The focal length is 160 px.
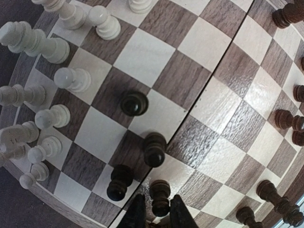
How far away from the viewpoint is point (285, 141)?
109 millimetres

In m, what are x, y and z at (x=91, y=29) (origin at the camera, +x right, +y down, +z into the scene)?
(-0.046, -0.062, 0.094)

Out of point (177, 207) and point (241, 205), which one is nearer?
point (177, 207)

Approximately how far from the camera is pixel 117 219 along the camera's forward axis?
0.12 meters

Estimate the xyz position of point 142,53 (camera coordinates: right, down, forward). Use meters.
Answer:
(-0.009, -0.041, 0.097)

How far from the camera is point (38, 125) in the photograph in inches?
3.00

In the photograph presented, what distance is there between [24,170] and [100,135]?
0.09 m

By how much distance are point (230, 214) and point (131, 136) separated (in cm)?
11.6

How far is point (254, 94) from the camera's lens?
102 mm

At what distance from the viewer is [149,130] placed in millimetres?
104

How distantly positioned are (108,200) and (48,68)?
4.44 inches

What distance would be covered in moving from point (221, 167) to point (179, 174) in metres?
0.03

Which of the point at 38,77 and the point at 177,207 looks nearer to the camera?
the point at 177,207

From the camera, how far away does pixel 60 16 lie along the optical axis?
0.08m

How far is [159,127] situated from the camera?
0.10 m

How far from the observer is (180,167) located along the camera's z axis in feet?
0.36
